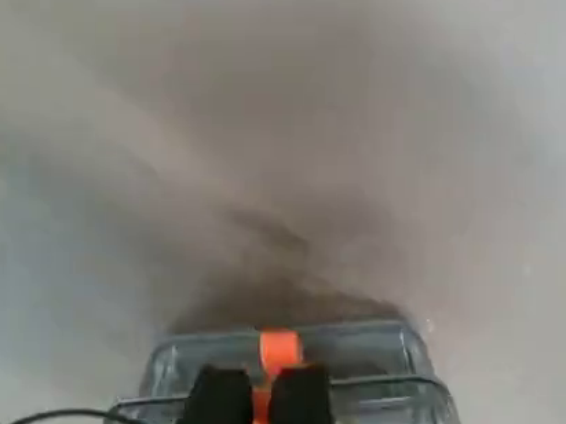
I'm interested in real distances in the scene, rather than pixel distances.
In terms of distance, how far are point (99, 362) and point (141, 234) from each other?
85mm

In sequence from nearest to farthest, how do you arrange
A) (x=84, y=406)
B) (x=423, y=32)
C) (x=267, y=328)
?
(x=423, y=32)
(x=267, y=328)
(x=84, y=406)

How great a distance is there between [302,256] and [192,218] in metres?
0.049

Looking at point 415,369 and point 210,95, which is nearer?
point 210,95

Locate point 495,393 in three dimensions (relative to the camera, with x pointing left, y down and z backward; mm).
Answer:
(-111, 95, -273)

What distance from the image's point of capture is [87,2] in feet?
0.570

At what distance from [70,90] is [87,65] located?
0.012m

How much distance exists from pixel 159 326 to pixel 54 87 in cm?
11.8

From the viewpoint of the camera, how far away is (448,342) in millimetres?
253

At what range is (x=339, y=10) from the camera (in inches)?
6.80

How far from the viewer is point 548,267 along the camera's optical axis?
0.227m

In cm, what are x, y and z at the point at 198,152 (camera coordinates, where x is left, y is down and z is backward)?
(3.1, -2.2, -20.2)

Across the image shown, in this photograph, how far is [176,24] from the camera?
0.580 ft

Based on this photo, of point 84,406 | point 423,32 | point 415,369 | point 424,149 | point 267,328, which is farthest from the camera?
point 84,406

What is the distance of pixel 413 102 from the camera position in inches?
7.43

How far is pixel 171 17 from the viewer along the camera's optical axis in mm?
175

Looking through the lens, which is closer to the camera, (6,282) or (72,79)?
(72,79)

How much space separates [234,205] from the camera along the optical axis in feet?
0.704

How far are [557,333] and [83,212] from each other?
22.2cm

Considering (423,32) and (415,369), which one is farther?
(415,369)

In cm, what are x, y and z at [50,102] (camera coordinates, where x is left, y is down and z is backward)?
(8.3, -3.9, -19.3)

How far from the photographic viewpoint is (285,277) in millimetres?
234

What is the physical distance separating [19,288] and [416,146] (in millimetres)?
183
